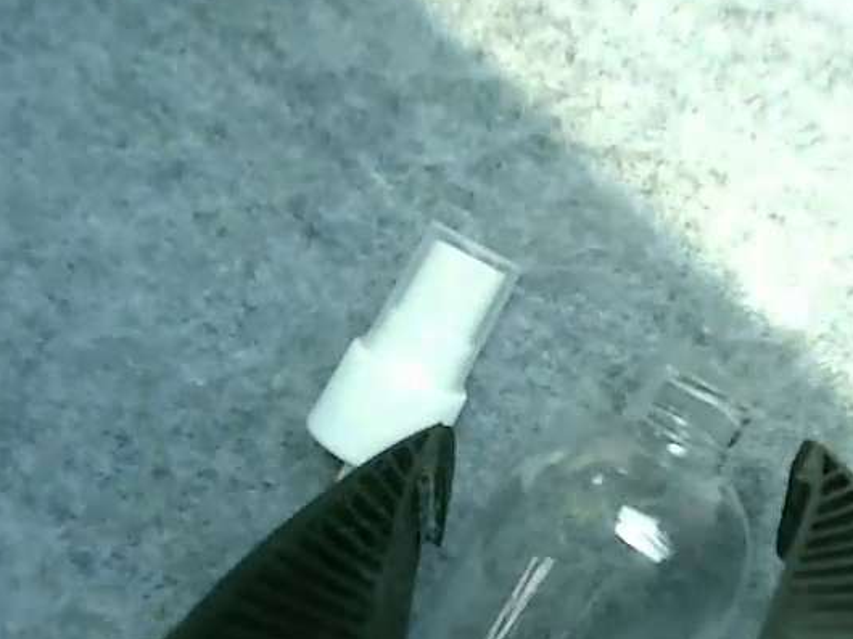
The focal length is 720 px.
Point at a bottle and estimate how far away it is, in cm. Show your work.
Location: (593, 586)
Edge pixels: (493, 501), (724, 628)
Size in pixels = sqrt((724 - 493)^2 + (628 - 501)^2) = 264 px
True size: about 4.9 cm
Depth = focal length * true size / size in pixels = 720 * 4.9 / 264 = 13.4 cm
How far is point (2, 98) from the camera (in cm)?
13.2
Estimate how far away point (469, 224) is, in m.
0.131
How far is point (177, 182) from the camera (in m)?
0.132
